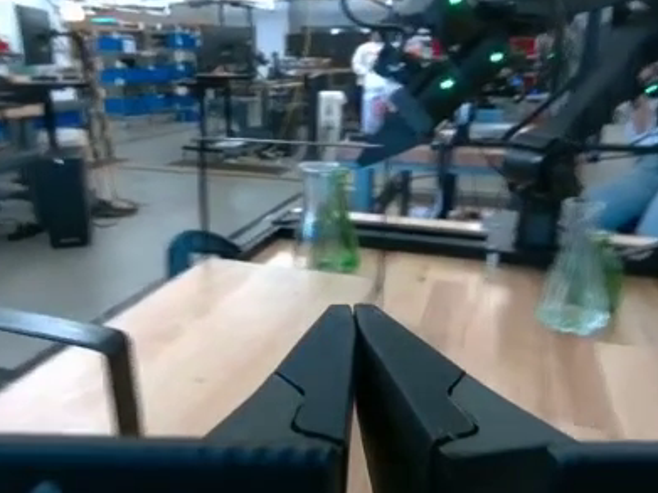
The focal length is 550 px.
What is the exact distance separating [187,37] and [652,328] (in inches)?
199.89

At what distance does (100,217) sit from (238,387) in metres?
4.054

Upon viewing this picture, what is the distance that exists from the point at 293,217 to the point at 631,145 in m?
1.499

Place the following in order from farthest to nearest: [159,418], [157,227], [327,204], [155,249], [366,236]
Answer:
[157,227] → [155,249] → [366,236] → [327,204] → [159,418]

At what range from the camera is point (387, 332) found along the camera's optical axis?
0.297 feet

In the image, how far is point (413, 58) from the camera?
2.039 feet

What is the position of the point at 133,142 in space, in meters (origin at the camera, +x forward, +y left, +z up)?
(5.150, 1.880, 1.005)

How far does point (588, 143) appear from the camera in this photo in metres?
0.696

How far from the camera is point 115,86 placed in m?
5.006

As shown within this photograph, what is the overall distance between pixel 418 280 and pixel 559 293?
17.4 cm

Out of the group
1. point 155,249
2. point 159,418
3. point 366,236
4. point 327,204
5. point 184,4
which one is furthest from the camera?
point 184,4

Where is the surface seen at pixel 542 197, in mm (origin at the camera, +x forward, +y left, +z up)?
(705, -273, 63)

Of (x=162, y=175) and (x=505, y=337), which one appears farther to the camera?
(x=162, y=175)

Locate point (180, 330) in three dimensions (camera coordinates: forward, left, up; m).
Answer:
(0.446, 0.122, -0.069)

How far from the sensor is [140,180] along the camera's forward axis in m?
5.025

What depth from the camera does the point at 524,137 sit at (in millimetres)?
712

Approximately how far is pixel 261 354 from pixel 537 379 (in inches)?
9.39

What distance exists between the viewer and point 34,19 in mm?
4035

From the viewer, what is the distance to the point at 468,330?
21.95 inches

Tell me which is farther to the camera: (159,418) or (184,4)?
(184,4)

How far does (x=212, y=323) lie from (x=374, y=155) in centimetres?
29.0

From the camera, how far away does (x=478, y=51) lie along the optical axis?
602 mm

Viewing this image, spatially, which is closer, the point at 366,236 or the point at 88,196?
the point at 366,236
